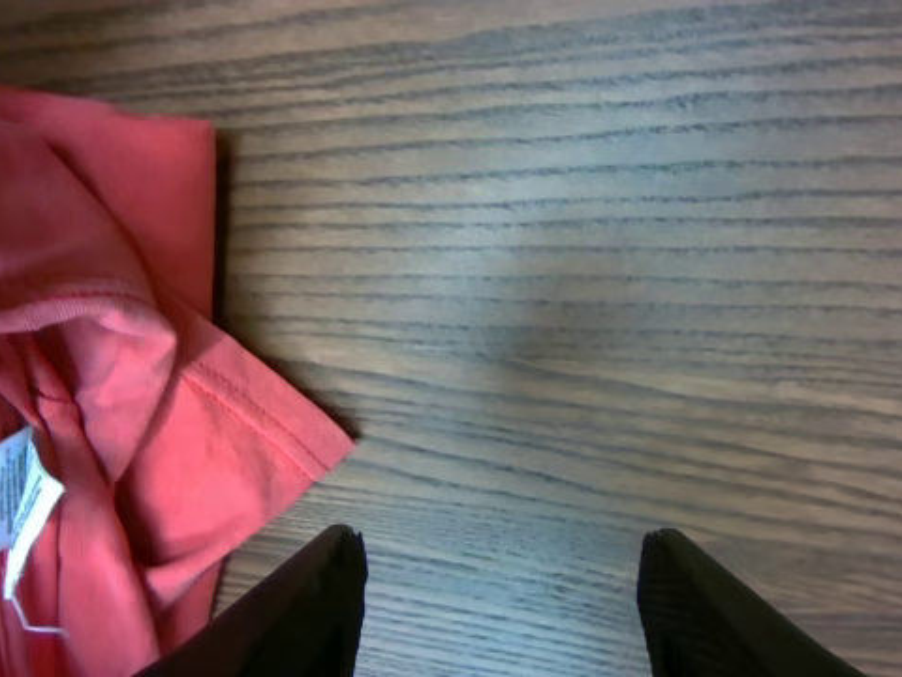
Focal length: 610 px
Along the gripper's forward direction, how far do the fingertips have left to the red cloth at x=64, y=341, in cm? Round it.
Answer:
approximately 9 cm
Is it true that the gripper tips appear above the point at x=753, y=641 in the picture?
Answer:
yes
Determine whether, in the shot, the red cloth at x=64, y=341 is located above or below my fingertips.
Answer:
above
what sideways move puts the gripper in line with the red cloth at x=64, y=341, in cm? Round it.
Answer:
left 13 cm
